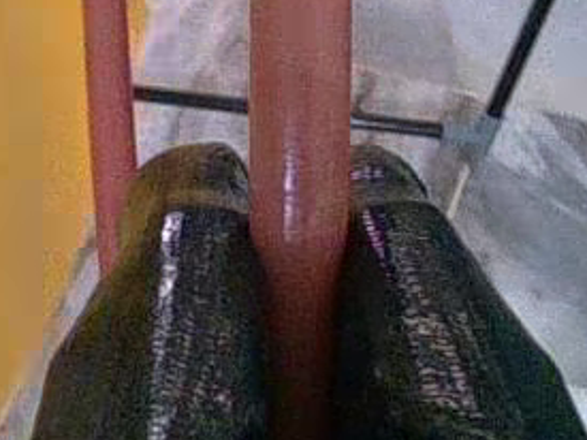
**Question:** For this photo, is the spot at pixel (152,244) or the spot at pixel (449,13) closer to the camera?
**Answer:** the spot at pixel (152,244)

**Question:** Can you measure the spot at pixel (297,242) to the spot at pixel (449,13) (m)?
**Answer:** 1.044 m

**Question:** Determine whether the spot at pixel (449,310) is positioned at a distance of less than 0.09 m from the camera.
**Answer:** yes

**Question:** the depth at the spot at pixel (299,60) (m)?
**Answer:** 0.072 m

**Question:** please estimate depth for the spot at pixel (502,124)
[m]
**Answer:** 1.029 m

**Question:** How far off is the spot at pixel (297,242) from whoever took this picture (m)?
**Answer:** 0.073 m

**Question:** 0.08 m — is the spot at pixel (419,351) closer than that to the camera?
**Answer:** yes

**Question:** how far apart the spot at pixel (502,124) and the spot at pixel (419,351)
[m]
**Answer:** 0.998 m

